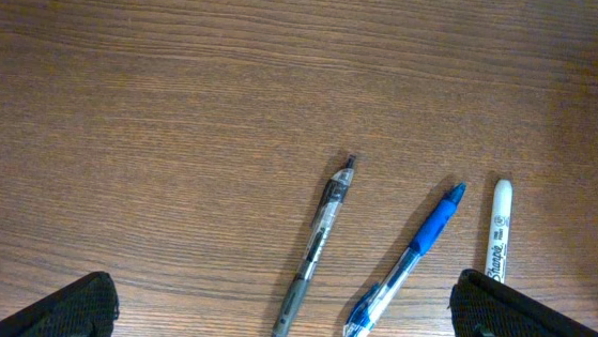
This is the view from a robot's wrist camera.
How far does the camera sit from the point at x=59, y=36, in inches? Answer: 9.2 in.
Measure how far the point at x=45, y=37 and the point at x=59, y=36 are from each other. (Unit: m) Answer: 0.010 m.
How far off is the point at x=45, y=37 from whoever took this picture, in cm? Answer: 23.4 cm.
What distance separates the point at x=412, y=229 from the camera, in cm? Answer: 24.4 cm.
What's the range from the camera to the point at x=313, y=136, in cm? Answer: 24.2 cm.
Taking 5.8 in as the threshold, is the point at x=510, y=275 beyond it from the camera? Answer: Yes.
